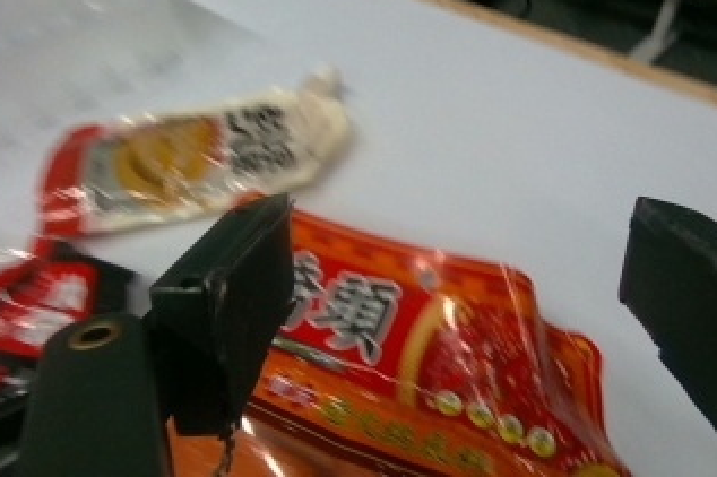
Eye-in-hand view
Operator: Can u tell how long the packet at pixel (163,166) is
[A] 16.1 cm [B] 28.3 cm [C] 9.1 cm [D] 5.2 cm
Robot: [A] 16.1 cm
